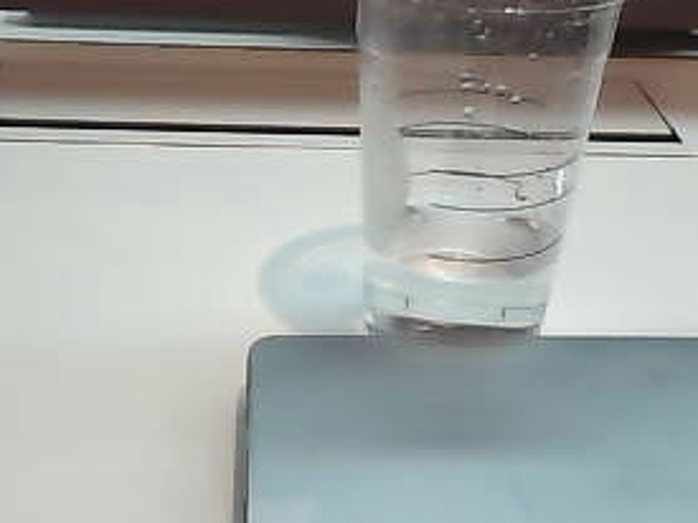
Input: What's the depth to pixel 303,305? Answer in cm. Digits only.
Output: 44.2
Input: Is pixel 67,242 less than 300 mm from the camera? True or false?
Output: False
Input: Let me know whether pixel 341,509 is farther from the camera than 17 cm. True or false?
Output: True
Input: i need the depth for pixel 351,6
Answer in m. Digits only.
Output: 0.690
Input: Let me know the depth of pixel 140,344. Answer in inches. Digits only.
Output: 16.2
